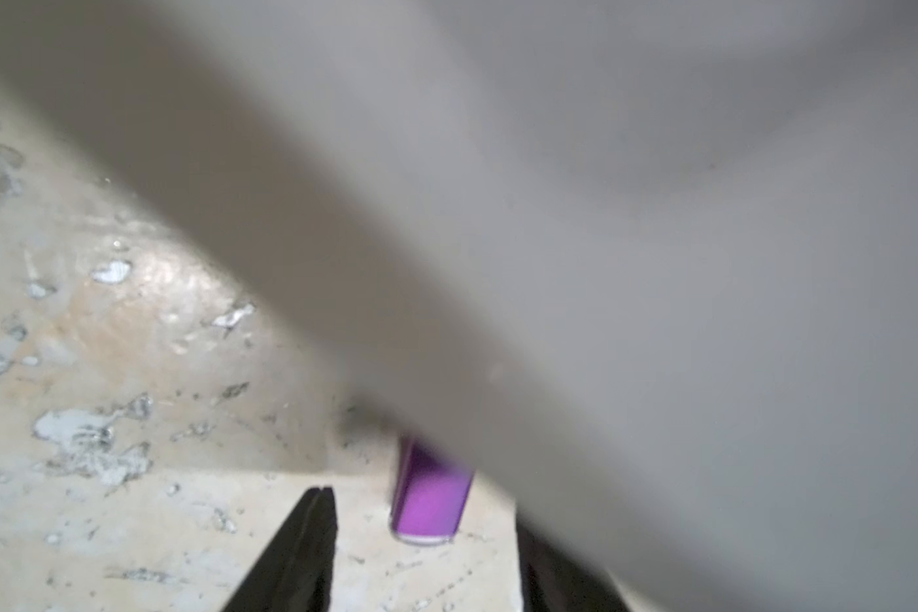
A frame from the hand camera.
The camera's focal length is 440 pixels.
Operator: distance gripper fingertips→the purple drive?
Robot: 0.3 in.
